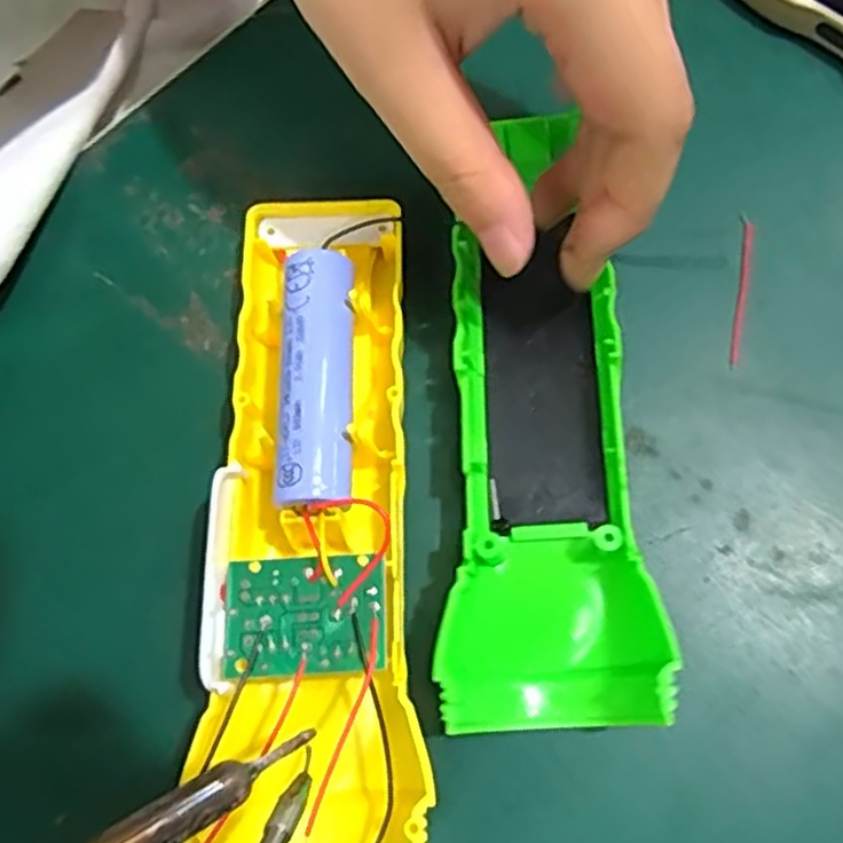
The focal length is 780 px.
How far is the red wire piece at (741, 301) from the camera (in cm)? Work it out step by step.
Opposite edges: (748, 219), (734, 367)
Real size ≈ 4.4 cm
Size in the image = √((748 - 734)² + (367 - 219)²) = 149 px
Depth = focal length × real size / size in the image = 780 × 4.4 / 149 = 23.0 cm
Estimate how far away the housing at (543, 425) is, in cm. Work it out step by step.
Opposite edges: (527, 117), (559, 728)
Real size ≈ 15.8 cm
Size in the image = √((559 - 527)² + (728 - 117)²) = 612 px
Depth = focal length × real size / size in the image = 780 × 15.8 / 612 = 20.1 cm
